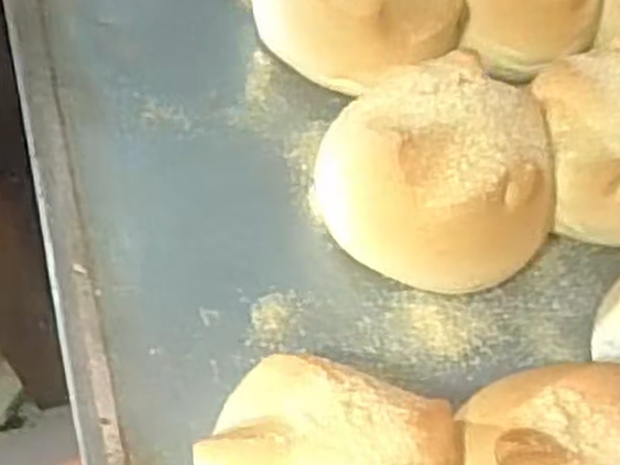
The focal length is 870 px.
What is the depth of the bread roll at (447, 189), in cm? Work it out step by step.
Endpoints: (313, 174), (554, 174)
Actual size ~ 8.0 cm
Apparent size = 554 - 313 = 241 px
Depth = focal length * actual size / apparent size = 870 * 8.0 / 241 = 28.9 cm
